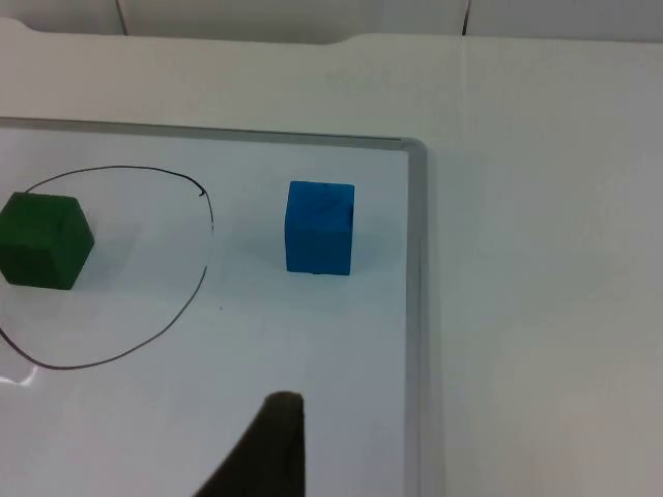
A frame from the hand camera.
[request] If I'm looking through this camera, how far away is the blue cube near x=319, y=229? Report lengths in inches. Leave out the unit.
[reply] 17.4
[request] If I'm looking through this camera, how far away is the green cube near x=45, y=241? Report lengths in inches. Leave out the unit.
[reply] 17.1
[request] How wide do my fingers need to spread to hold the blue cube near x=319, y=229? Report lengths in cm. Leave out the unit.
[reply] 4.7
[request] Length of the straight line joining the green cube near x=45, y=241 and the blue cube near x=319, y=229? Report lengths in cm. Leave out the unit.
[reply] 18.7
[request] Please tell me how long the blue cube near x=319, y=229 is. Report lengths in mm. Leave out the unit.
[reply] 68
